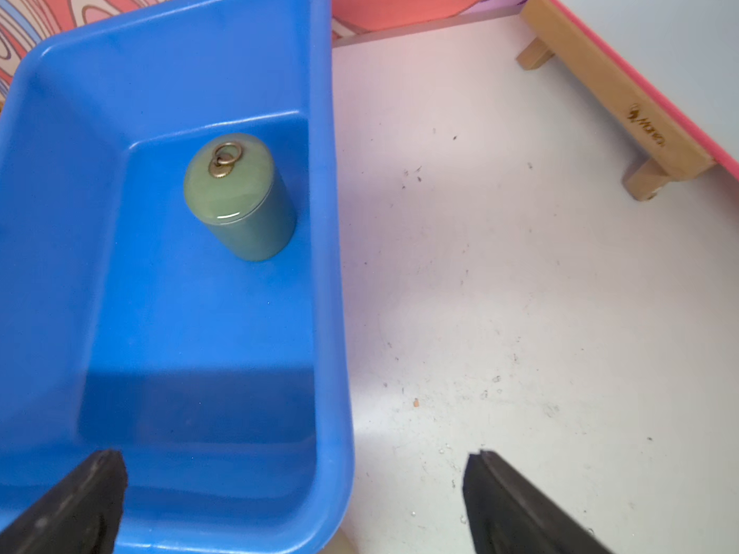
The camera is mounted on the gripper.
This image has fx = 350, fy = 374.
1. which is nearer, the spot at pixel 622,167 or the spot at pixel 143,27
spot at pixel 143,27
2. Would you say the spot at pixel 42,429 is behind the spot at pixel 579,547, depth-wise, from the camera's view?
Yes.
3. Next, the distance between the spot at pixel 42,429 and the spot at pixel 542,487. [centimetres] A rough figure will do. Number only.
41
